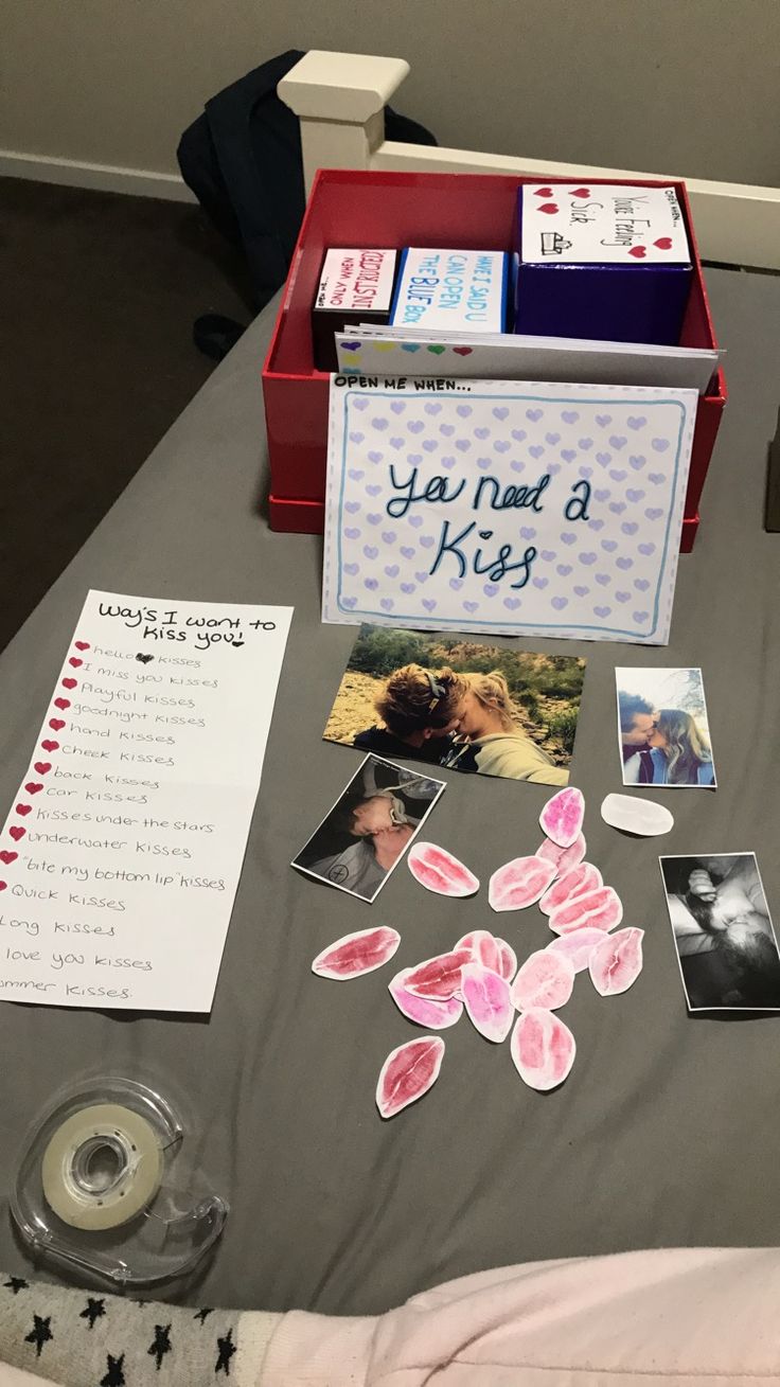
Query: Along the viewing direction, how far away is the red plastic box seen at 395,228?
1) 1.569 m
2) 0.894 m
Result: 2
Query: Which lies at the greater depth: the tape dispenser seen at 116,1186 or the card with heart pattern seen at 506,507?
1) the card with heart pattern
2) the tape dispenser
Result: 1
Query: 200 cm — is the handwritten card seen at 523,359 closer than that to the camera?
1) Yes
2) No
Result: 1
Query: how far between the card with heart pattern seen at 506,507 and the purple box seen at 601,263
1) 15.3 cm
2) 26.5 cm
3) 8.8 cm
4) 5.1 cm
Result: 1
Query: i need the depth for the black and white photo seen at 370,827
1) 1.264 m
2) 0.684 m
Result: 2
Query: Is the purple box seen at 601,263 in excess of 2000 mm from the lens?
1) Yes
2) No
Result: 2
